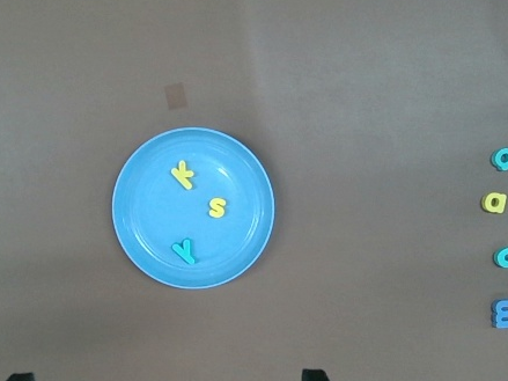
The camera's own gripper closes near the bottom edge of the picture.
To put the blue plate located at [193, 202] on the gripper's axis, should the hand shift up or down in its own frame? up
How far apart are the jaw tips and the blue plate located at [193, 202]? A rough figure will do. about 41 centimetres
